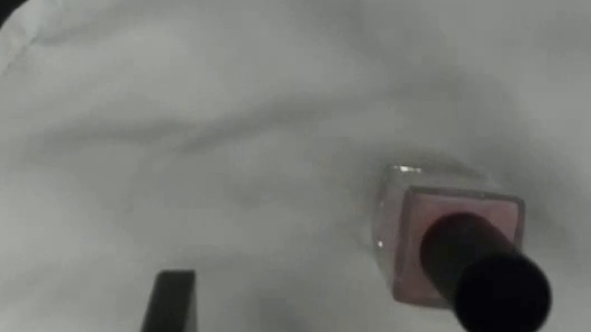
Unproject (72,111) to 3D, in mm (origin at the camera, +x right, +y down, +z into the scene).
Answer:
(-60, -15, 218)

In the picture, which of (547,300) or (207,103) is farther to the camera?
(207,103)

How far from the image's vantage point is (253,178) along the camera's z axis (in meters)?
0.221

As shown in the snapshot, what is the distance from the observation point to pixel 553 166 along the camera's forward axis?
0.728 ft

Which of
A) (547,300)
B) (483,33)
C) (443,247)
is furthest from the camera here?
(483,33)

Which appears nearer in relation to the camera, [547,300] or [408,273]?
[547,300]

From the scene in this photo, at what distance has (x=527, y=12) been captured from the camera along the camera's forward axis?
0.711ft

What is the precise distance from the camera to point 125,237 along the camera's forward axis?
0.729 ft

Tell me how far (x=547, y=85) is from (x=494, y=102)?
0.014m

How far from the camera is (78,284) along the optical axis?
0.224m

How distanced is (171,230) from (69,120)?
0.040 m

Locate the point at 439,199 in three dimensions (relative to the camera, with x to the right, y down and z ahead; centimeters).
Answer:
(3.2, 0.7, 18.2)

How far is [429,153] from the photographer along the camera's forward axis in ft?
0.723

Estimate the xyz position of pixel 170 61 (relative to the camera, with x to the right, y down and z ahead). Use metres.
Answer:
(-0.033, -0.028, 0.216)

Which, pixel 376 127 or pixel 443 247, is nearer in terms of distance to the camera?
pixel 443 247

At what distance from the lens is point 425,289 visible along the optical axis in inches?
7.06

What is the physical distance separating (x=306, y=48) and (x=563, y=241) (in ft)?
0.284

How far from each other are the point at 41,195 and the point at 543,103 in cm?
13.6

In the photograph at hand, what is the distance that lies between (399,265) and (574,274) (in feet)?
0.223

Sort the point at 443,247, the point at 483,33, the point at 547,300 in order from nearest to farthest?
the point at 547,300 → the point at 443,247 → the point at 483,33

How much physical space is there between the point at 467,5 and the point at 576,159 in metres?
0.050

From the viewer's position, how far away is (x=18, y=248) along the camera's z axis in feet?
0.731

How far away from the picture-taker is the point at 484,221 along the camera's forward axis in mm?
175
